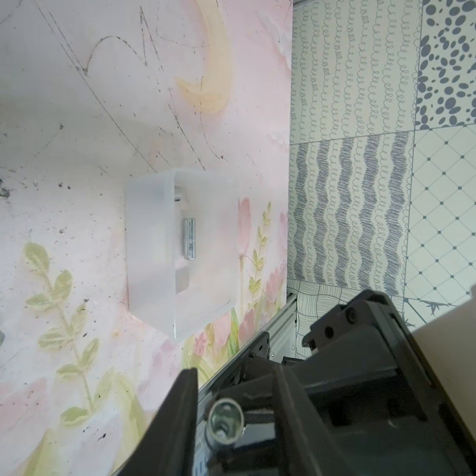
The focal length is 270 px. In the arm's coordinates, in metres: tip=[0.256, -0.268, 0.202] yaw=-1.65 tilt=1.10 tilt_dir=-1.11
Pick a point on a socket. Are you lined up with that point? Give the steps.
Socket: at (225, 419)
Going straight down, the gripper lands at: (11, 309)
Gap right in the image ≈ -0.004 m
Gap up in the image ≈ -0.010 m
Image right, in the arm's axes = (cos(yaw), sin(yaw)) = (cos(-1.65), sin(-1.65)) = (-0.079, -0.997)
Image up, in the arm's axes = (-sin(yaw), cos(yaw)) = (0.997, -0.079)
Move = gap right × image right + gap up × image up = -0.004 × (-0.079, -0.997) + (-0.010) × (0.997, -0.079) = (-0.010, 0.005) m
New position = tip + move = (0.256, -0.268) + (-0.010, 0.005) = (0.246, -0.263) m
Distance to move = √((-0.010)² + 0.005²) = 0.011 m
Lined up (within 0.02 m)? 0.011 < 0.02, so yes
